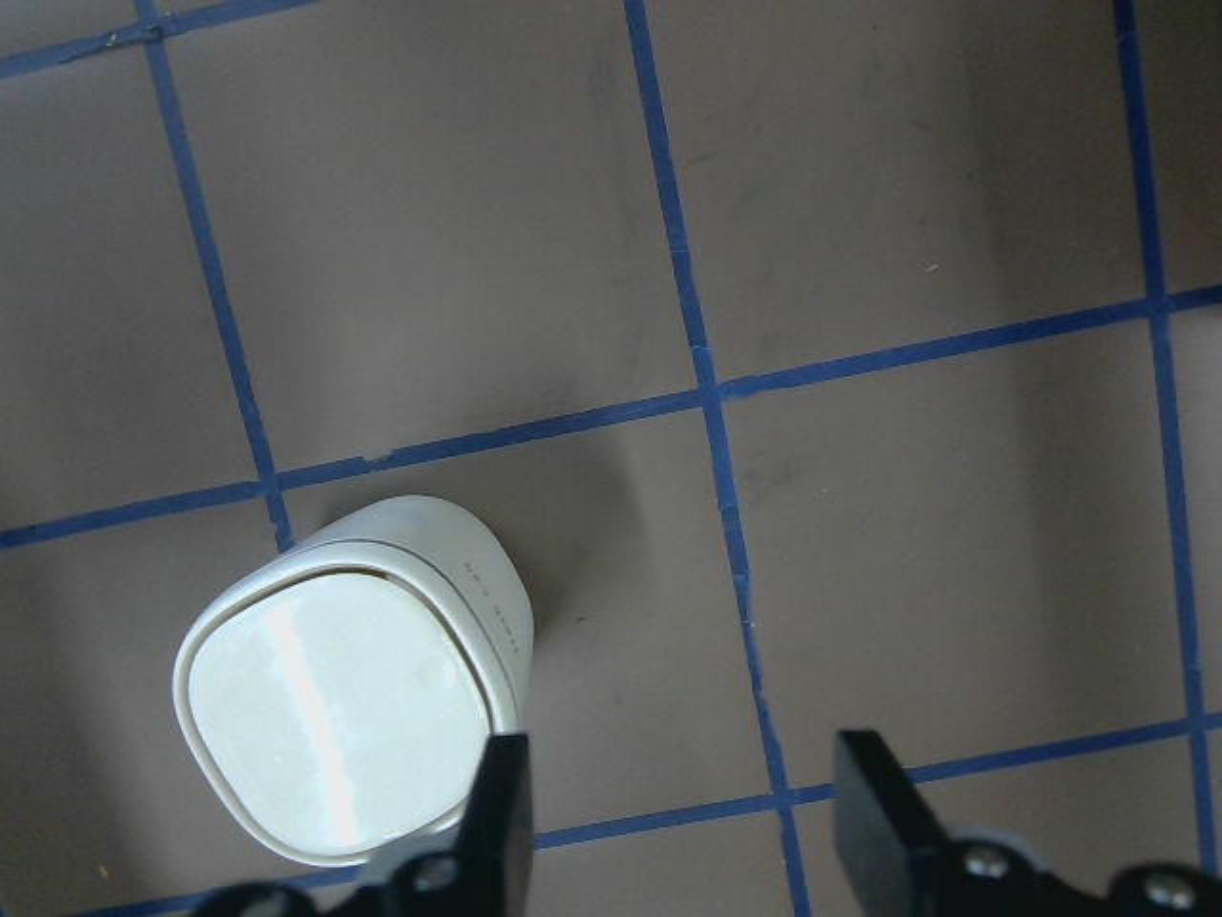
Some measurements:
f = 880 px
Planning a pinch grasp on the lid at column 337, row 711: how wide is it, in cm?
around 12.0 cm

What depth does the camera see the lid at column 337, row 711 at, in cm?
around 35.7 cm

